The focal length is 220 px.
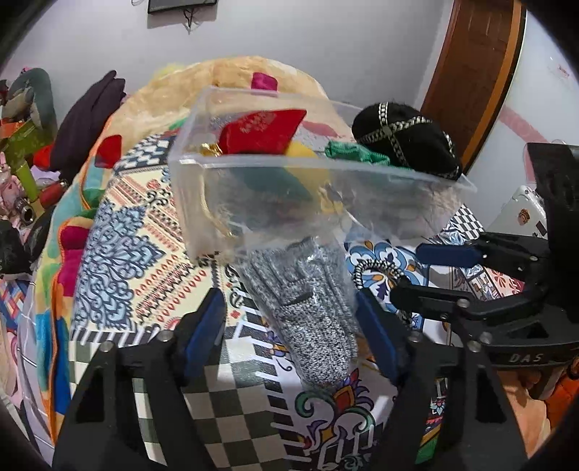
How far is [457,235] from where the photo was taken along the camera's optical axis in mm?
230

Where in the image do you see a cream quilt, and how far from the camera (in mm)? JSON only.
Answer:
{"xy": [235, 83], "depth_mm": 506}

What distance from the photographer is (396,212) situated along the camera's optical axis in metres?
0.158

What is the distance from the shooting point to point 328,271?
0.118 meters

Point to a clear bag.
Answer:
(308, 304)

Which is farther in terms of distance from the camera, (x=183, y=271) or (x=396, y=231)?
(x=396, y=231)

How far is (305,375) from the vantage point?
0.096m

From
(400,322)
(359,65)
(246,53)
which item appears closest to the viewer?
(400,322)

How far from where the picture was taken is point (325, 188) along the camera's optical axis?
0.391 ft

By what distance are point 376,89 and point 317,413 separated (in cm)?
204.5

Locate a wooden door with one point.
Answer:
(470, 73)

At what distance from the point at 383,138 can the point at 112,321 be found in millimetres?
228

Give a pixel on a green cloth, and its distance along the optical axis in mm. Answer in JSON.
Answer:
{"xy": [355, 154], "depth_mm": 161}

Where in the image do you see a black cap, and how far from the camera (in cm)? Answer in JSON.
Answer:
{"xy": [409, 145], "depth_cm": 13.8}

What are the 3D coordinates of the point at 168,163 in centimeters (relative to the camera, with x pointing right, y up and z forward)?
(-5.3, 3.0, 8.3)

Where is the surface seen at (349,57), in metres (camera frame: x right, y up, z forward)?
(0.436, 1.295, 1.206)

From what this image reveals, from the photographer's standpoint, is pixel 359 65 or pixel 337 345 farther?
pixel 359 65

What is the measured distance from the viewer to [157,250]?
13.7 cm

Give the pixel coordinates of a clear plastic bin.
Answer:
(253,203)

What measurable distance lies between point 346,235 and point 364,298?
0.247ft

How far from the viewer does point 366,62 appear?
1261mm

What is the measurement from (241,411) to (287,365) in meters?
0.037

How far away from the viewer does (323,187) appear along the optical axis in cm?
11.9
